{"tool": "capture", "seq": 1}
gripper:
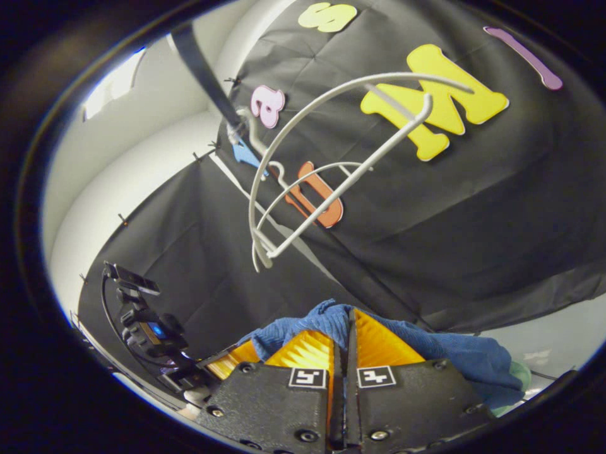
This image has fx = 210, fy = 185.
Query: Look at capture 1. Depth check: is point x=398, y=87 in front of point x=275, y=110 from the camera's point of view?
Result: yes
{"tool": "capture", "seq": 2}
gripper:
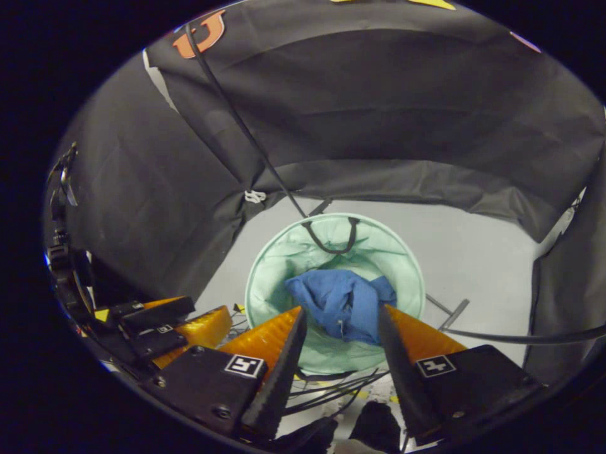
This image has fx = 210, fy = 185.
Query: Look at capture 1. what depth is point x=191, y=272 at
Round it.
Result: 1.18 m
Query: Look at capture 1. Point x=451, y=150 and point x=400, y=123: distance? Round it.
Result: 0.16 m
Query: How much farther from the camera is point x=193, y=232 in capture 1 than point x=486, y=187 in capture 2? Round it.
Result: 0.70 m
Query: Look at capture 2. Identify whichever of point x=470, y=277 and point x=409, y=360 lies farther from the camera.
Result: point x=470, y=277
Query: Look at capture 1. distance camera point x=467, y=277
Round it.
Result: 0.56 m
